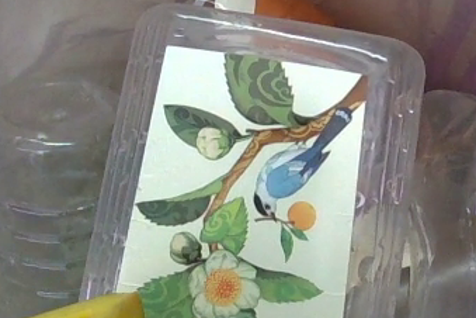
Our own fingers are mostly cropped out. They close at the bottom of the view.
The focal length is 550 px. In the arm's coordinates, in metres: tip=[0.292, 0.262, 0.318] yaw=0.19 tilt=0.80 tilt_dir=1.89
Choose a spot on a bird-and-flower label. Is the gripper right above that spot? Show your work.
Bird-and-flower label: pixel (238, 255)
Going straight down, the gripper lands at: (315, 316)
Gap right in the picture ≈ -0.012 m
Gap up in the picture ≈ 0.011 m
Picture right, in the arm's axes = (cos(yaw), sin(yaw)) = (cos(0.19), sin(0.19)) = (0.982, 0.189)
Picture up, in the arm's axes = (-sin(yaw), cos(yaw)) = (-0.189, 0.982)
Move = gap right · picture right + gap up · picture up = -0.012 · (0.982, 0.189) + 0.011 · (-0.189, 0.982) = (-0.014, 0.009) m
Goal = tip + move = (0.292, 0.262) + (-0.014, 0.009) = (0.278, 0.271) m
Distance to move = √((-0.014)² + 0.009²) = 0.017 m
Lined up (within 0.02 m)? 0.017 < 0.02, so yes
